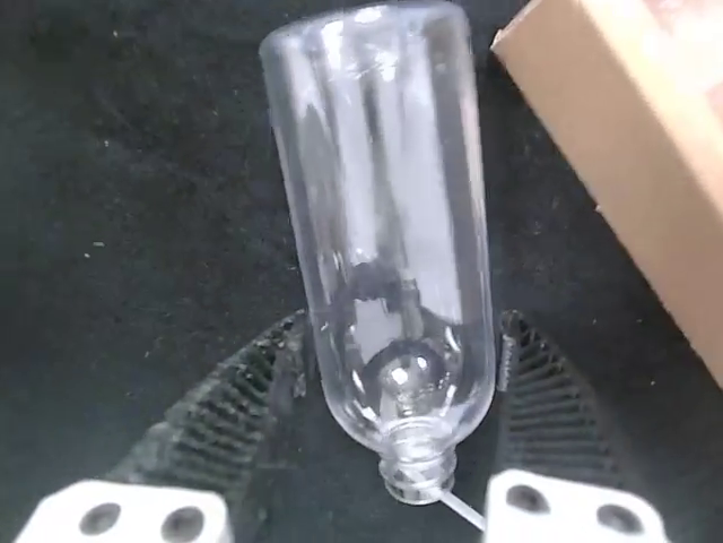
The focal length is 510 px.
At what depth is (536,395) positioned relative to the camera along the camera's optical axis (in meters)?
0.12

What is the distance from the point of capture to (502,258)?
0.14 m

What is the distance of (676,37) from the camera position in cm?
12.1

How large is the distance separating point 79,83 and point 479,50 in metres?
0.10

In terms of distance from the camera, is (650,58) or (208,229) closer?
(650,58)

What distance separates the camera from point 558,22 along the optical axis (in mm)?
86

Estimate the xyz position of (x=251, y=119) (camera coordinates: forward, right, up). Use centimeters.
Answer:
(12.9, -2.6, 3.7)

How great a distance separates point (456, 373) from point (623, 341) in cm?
4.7

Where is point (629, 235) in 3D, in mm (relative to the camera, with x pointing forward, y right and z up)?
(124, 66, 7)

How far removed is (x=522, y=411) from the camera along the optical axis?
0.379 feet

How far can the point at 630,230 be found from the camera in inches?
4.79

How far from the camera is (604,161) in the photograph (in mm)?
107

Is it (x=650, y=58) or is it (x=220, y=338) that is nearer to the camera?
(x=650, y=58)

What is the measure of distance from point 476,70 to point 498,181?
28 mm

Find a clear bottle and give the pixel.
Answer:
(377, 204)

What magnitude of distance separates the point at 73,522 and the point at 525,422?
0.09 m

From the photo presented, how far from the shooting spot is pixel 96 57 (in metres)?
0.13

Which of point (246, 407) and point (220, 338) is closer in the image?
point (246, 407)
